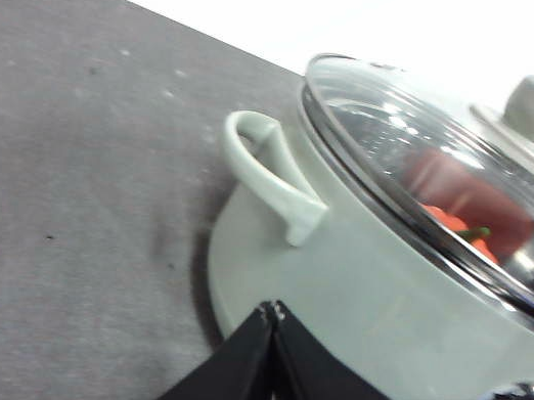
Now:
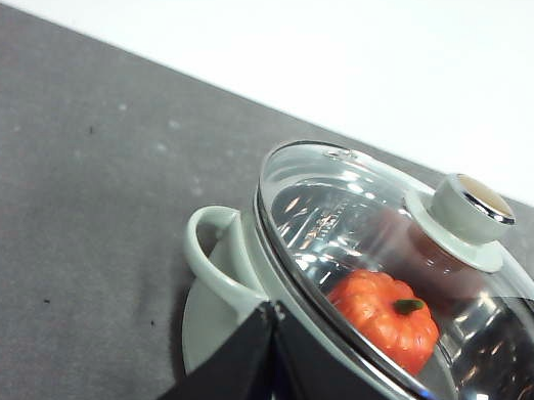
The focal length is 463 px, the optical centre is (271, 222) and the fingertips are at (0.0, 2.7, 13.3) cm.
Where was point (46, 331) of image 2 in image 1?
[50, 269]
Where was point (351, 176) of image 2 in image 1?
[391, 109]
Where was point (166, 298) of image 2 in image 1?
[184, 241]
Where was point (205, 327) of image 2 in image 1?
[241, 258]
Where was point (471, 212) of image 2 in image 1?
out of view
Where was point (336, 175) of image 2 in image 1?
[376, 106]
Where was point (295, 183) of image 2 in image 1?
[337, 106]
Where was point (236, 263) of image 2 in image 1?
[285, 170]
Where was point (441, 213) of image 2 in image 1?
[519, 119]
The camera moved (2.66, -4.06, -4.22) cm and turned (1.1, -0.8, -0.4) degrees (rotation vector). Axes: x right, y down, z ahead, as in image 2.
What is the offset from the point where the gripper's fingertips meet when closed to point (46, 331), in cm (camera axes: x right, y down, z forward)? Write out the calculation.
Same point in image 1: (50, 269)
Lens distortion: small
With the camera's turn undone = (50, 269) rotated by (-1.1, 0.8, 0.4) degrees = (57, 276)
Parallax in y = 276 - 331 = -55 px
Pixels from centre = 276 - 222 = 54 px
Depth = (focal length × move down - pixels from centre × move ahead) / parallax = (463 × (-4.06) - 54 × (-4.22)) / (-55) = (-1879.78 - (-227.88)) / (-55) = -1651.9 / (-55) = 30.0 cm
Right of the camera = (x - centre x) × depth / focal length = (46 - 271) × 30.0 / 463 = -14.6 cm
Down from the camera = (y - centre y) × depth / focal length = (331 - 222) × 30.0 / 463 = 7.1 cm
From the fingertips = (right, down, depth) - fingertips = (-14.6, 7.1, 30.0) - (0.0, 2.7, 13.3) = (-14.6, 4.4, 16.7) cm
Between the fingers? no
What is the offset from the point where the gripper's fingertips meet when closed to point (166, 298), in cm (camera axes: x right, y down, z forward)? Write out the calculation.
Same point in image 1: (184, 241)
Lens distortion: small
With the camera's turn undone = (184, 241) rotated by (-1.1, 0.8, 0.4) degrees = (190, 249)
Parallax in y = 249 - 298 = -49 px
Pixels from centre = 249 - 222 = 27 px
Depth = (focal length × move down - pixels from centre × move ahead) / parallax = (463 × (-4.06) - 27 × (-4.22)) / (-49) = (-1879.78 - (-113.94)) / (-49) = -1765.84 / (-49) = 36.0 cm
Right of the camera = (x - centre x) × depth / focal length = (166 - 271) × 36.0 / 463 = -8.2 cm
Down from the camera = (y - centre y) × depth / focal length = (298 - 222) × 36.0 / 463 = 5.9 cm
From the fingertips = (right, down, depth) - fingertips = (-8.2, 5.9, 36.0) - (0.0, 2.7, 13.3) = (-8.2, 3.2, 22.7) cm
Between the fingers? no
